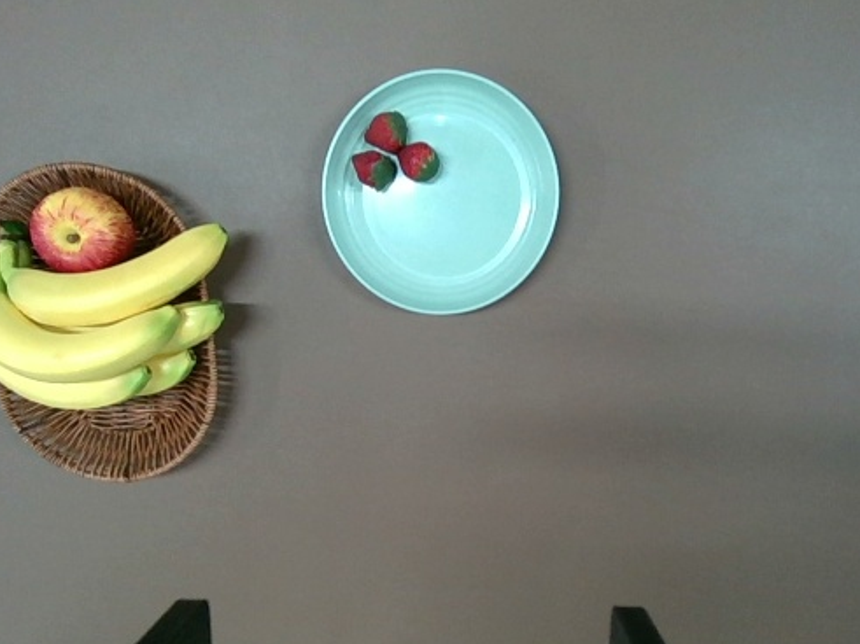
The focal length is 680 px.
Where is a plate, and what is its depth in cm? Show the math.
Pixel: (445, 245)
Endpoints: (440, 70), (440, 314)
Size in pixels = 314 - 70 = 244 px
Physical size ≈ 19.8 cm
Distance from the camera = focal length × physical size / size in pixels = 680 × 19.8 / 244 = 55.2 cm
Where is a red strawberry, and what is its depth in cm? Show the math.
Pixel: (375, 170)
Endpoints: (354, 156), (392, 181)
Size in pixels = √((392 - 354)² + (181 - 156)²) = 45 px
Physical size ≈ 3.7 cm
Distance from the camera = focal length × physical size / size in pixels = 680 × 3.7 / 45 = 55.9 cm
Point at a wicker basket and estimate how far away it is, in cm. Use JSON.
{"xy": [130, 441], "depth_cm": 63.2}
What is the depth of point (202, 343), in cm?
59.4
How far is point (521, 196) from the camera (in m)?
0.58
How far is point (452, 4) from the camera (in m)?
0.56
